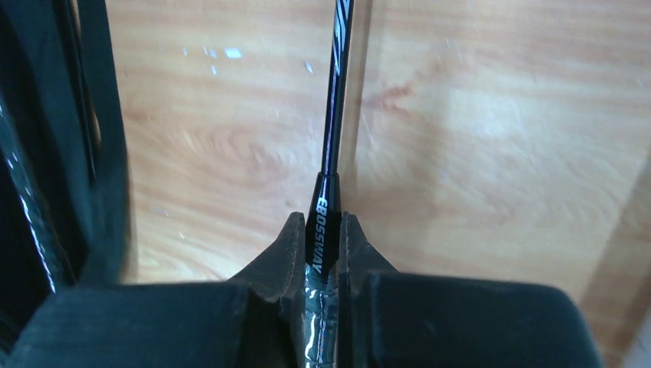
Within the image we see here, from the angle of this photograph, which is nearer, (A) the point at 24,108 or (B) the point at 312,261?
(B) the point at 312,261

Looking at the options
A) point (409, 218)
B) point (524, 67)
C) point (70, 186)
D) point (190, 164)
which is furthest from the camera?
point (70, 186)

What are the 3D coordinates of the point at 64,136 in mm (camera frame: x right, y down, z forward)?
(-153, -27, 193)

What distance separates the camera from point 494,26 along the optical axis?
0.12 metres

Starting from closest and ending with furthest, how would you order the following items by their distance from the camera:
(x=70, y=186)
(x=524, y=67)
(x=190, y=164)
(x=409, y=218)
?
(x=524, y=67), (x=409, y=218), (x=190, y=164), (x=70, y=186)

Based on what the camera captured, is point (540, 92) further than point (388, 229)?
No

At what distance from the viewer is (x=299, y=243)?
0.11 m

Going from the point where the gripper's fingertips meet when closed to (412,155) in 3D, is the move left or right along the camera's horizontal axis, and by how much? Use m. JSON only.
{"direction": "right", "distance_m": 0.045}

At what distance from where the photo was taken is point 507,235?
0.14m

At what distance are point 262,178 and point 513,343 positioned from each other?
0.14 meters

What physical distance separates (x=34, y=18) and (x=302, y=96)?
157 millimetres

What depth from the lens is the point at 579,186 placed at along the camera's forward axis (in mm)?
125

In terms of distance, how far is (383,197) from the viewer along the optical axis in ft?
0.49

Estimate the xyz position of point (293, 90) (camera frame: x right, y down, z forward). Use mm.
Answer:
(-13, -41, 149)

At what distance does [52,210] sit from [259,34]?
173mm

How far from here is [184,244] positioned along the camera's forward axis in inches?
7.62

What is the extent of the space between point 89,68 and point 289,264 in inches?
6.75

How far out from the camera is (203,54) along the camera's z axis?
0.519ft

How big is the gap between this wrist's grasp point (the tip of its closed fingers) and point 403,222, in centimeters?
4.3

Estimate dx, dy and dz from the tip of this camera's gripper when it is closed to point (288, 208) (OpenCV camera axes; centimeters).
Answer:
(-1.1, -0.5, 1.7)

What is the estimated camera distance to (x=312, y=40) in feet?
0.46

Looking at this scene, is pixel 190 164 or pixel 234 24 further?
pixel 190 164

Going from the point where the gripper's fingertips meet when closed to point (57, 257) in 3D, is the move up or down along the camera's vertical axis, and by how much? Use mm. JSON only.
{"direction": "down", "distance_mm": 31}

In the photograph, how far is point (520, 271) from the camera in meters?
0.14

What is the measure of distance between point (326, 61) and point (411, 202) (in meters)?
0.07

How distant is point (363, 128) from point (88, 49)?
155 mm

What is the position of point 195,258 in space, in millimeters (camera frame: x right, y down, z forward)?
(-75, 45, 194)
